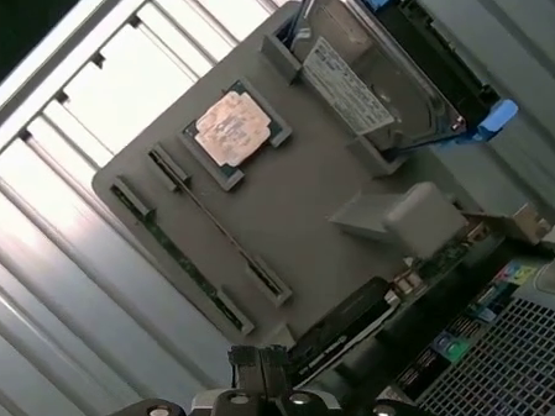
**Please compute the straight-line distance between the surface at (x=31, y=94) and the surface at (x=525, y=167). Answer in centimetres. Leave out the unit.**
37.8

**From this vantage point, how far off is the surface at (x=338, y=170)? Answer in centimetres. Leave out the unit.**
36.2

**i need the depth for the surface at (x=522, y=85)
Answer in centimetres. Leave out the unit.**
38.4

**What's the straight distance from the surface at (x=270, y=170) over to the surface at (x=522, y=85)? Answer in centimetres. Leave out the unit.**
20.3

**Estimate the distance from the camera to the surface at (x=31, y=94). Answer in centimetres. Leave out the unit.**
34.8

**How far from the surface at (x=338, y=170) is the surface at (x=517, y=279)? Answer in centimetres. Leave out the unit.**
14.2

